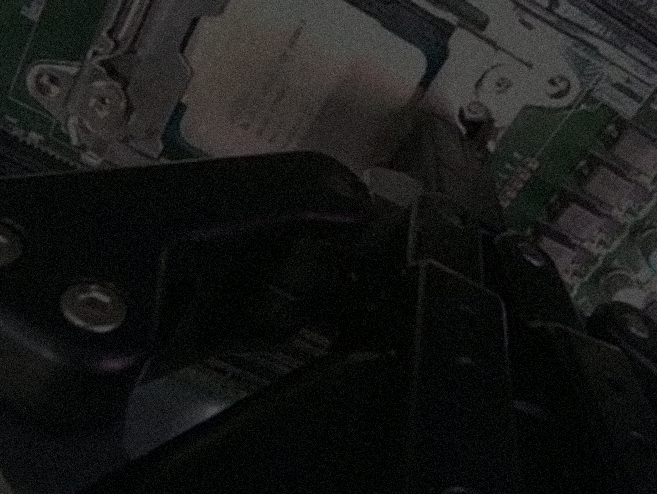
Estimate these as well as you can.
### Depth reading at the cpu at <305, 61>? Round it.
About 15 centimeters.

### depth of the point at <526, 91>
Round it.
The point at <526, 91> sits about 15 centimeters away.

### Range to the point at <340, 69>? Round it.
Somewhere near 15 centimeters.

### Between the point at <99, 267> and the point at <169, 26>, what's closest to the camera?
The point at <99, 267> is the nearer one.

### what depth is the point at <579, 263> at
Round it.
Estimated at 18 centimeters.

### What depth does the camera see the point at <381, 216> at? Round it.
The depth is 12 centimeters.

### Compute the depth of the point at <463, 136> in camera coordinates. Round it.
The point at <463, 136> sits about 15 centimeters away.

